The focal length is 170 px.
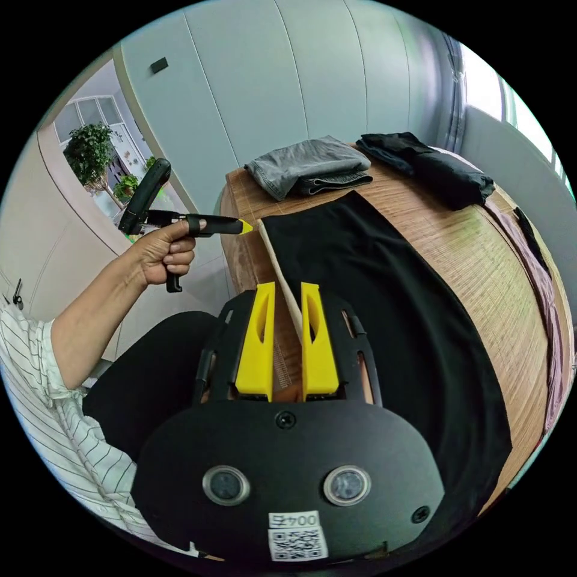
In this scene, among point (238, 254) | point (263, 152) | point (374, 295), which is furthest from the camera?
point (263, 152)

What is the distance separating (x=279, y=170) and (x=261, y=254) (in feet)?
1.245

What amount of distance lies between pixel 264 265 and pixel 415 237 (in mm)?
376

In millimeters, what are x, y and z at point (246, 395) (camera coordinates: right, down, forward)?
(-17, 42, 59)

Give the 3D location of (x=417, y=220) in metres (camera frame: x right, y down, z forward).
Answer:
(0.360, -0.201, 0.360)

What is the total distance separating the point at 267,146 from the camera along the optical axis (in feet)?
3.593

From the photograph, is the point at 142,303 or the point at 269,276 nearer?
the point at 269,276

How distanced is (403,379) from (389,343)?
63 millimetres

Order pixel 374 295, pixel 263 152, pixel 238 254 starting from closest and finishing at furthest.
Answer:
1. pixel 374 295
2. pixel 238 254
3. pixel 263 152

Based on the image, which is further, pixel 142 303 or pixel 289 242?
pixel 142 303

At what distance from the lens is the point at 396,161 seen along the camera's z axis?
46.9 centimetres

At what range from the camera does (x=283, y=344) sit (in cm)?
26.9

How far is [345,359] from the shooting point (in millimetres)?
68

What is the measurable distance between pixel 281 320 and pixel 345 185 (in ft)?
1.513

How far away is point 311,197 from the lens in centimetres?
45.4

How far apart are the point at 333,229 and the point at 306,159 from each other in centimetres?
39.0

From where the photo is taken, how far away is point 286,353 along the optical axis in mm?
262

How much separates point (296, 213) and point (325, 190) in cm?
15.9

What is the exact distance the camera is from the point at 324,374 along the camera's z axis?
0.209 ft

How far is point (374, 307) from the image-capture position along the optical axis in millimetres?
263

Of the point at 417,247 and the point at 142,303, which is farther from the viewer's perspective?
the point at 142,303

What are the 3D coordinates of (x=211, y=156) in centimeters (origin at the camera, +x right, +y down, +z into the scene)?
(-63.0, -110.6, 101.3)

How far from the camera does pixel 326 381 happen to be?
0.201 ft
